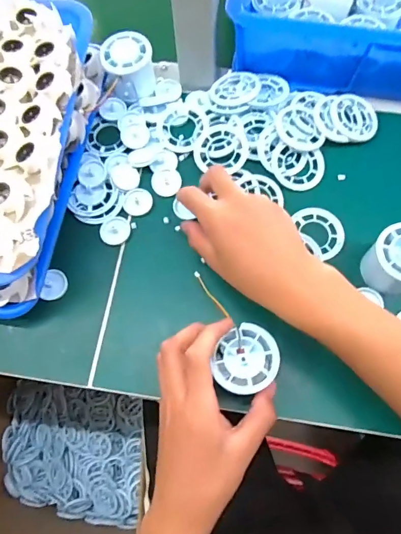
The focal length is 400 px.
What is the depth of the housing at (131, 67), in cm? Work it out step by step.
Opposite edges: (127, 31), (127, 103)
Physical span ≈ 8.2 cm
Span in the image = 103 - 31 = 72 px
Distance from the camera = focal length · physical span / span in the image = 400 · 8.2 / 72 = 45.6 cm
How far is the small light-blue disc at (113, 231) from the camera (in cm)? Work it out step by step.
Opposite edges: (99, 231), (131, 231)
Physical span ≈ 3.3 cm
Span in the image = 131 - 99 = 32 px
Distance from the camera = focal length · physical span / span in the image = 400 · 3.3 / 32 = 41.2 cm
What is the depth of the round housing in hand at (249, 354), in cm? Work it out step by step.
Opposite edges: (245, 322), (245, 396)
Physical span ≈ 6.1 cm
Span in the image = 396 - 322 = 74 px
Distance from the camera = focal length · physical span / span in the image = 400 · 6.1 / 74 = 33.0 cm
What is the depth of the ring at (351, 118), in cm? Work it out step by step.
Opposite edges: (353, 94), (353, 143)
Physical span ≈ 5.4 cm
Span in the image = 143 - 94 = 49 px
Distance from the camera = focal length · physical span / span in the image = 400 · 5.4 / 49 = 44.1 cm
